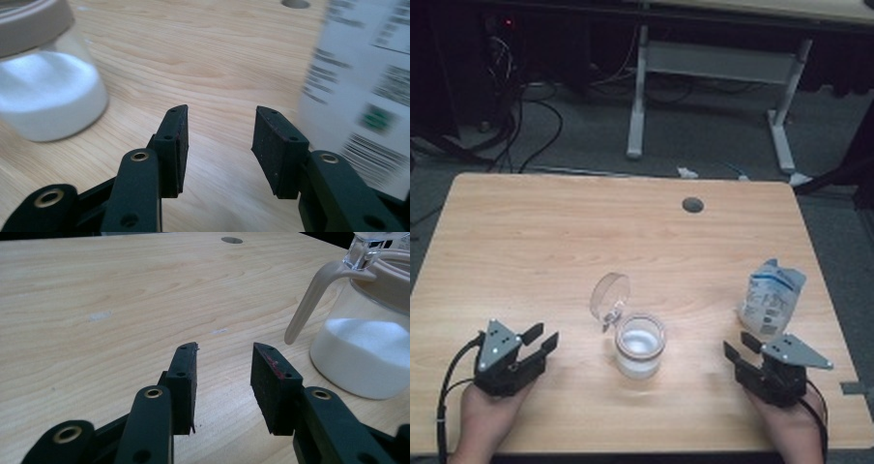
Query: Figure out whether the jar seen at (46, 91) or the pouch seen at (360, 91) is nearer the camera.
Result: The pouch
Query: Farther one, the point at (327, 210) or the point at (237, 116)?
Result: The point at (237, 116)
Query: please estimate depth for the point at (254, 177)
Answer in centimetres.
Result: 14.7 cm
